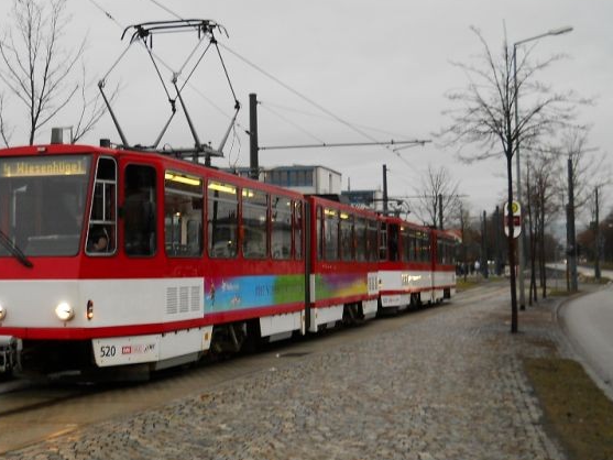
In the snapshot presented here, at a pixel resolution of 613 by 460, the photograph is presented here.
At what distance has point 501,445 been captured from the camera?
7.67 m

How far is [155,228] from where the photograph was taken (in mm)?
12043

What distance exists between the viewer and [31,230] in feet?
37.3

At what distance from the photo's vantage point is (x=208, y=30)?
1579 centimetres

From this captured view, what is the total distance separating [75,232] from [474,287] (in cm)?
5097

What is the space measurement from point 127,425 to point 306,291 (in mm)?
10817

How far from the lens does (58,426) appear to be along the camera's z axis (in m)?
9.13

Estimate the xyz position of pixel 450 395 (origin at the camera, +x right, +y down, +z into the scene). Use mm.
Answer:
(1710, 1966, 10441)

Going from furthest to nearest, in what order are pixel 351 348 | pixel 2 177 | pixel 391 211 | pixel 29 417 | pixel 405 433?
pixel 391 211 → pixel 351 348 → pixel 2 177 → pixel 29 417 → pixel 405 433

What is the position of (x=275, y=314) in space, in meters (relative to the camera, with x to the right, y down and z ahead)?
(-0.61, 1.67, 17.31)

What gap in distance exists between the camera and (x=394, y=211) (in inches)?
1306

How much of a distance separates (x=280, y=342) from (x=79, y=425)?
36.4 feet

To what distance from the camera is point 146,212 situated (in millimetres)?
11907

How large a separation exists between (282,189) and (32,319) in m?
7.65

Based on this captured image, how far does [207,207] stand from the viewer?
13811 millimetres

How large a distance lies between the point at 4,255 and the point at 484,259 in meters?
69.8

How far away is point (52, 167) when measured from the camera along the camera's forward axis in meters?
11.4

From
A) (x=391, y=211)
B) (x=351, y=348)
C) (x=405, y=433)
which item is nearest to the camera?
(x=405, y=433)

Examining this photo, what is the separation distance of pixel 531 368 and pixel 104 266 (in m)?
6.48

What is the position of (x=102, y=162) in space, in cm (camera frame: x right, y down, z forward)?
(-266, -89, 1139)

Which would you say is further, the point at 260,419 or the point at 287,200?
the point at 287,200

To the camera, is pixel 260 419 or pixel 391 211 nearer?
pixel 260 419

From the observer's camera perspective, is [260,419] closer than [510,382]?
Yes
